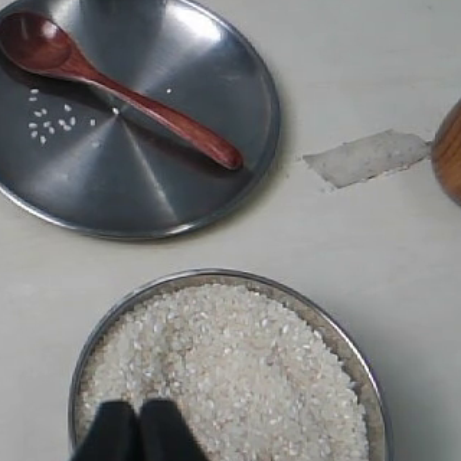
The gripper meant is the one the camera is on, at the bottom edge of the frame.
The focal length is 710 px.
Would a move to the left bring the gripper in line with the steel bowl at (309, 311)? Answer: No.
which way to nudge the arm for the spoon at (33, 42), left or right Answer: left
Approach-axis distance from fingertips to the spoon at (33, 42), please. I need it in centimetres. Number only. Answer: 37.5
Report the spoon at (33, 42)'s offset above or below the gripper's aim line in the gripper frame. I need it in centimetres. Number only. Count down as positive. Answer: -4.6
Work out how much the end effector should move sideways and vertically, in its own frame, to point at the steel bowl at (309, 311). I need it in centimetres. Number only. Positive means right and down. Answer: 8.3, 6.5
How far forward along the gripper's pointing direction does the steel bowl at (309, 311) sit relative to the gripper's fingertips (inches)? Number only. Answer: 8.0
